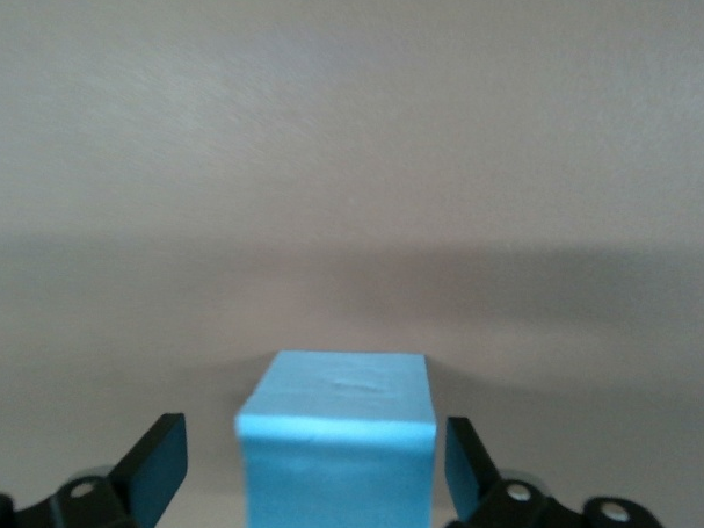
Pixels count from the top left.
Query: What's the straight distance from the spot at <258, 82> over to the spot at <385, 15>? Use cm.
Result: 6
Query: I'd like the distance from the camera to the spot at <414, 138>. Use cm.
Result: 18
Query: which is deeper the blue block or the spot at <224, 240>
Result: spot at <224, 240>
